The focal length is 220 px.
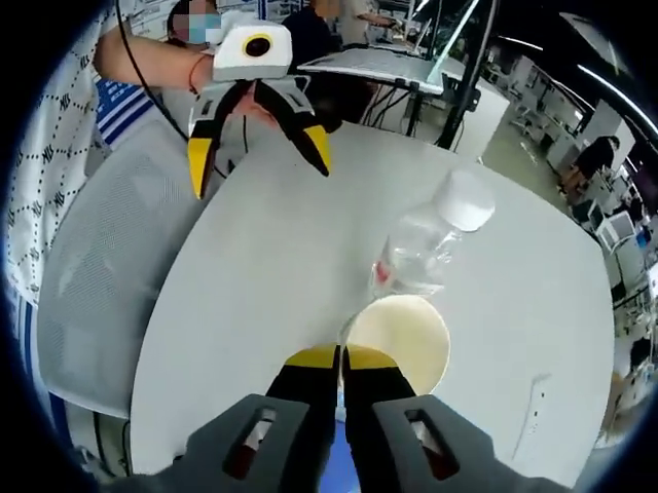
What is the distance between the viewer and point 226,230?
272 millimetres

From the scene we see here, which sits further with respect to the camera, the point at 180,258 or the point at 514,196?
the point at 514,196

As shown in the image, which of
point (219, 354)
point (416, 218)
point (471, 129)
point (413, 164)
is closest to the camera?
point (416, 218)

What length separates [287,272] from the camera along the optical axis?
250 mm

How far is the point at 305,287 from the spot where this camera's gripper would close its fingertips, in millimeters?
127

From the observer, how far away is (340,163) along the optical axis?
34.8cm

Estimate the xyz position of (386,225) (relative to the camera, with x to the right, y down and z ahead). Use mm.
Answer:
(64, -33, 292)

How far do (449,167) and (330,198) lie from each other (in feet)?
0.85

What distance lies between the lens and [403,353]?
10.6cm

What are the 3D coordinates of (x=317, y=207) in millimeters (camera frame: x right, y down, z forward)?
(-31, -58, 298)

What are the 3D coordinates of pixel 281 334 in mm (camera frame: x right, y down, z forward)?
(-63, 91, 216)

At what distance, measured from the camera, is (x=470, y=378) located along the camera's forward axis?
197mm

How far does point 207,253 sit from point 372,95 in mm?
1346

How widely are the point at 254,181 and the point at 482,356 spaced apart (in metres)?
0.42

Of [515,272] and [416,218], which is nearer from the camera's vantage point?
[416,218]

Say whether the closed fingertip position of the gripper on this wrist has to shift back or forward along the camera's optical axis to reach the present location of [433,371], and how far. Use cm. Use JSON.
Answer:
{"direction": "back", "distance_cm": 2.3}

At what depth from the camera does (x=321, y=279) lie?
0.25m

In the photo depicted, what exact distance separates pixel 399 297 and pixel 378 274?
55 mm

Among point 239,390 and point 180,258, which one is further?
point 180,258

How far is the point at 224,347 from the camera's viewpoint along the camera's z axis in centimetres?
20.1

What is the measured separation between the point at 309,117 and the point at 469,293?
282 mm

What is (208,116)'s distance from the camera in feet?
0.42

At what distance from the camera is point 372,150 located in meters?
0.37

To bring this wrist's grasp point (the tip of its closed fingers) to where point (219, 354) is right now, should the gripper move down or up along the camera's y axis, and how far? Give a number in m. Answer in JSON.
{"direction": "down", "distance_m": 0.063}

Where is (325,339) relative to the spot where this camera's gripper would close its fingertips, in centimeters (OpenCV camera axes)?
(-2.6, 4.0, 8.9)

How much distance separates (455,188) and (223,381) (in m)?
0.27

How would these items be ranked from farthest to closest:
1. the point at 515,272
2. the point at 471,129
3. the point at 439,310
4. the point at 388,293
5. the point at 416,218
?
the point at 471,129, the point at 515,272, the point at 439,310, the point at 388,293, the point at 416,218
